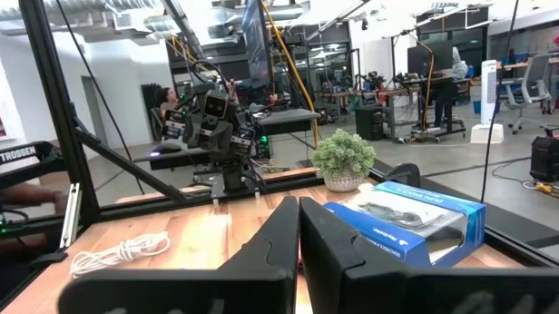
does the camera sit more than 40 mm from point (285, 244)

Yes.

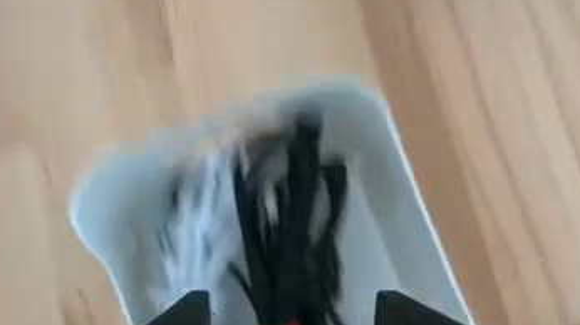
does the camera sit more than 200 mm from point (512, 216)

Yes.

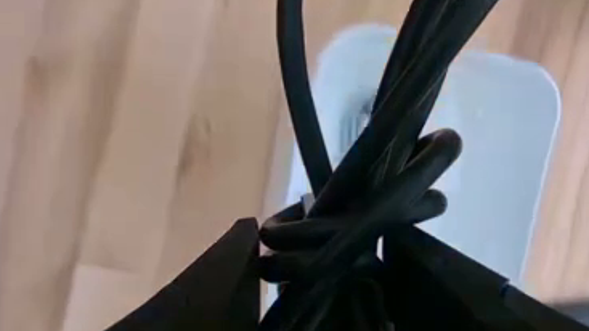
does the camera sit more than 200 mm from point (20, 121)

Yes.

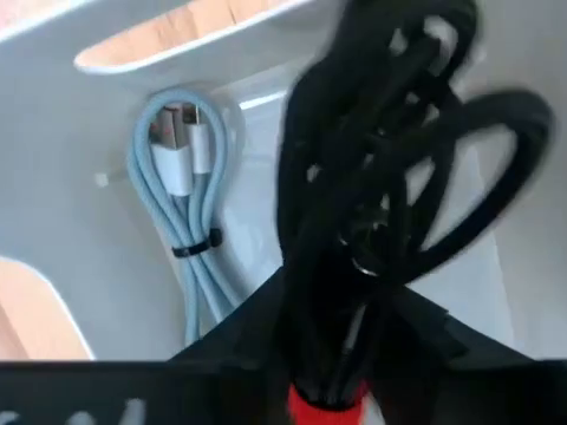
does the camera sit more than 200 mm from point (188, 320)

No.

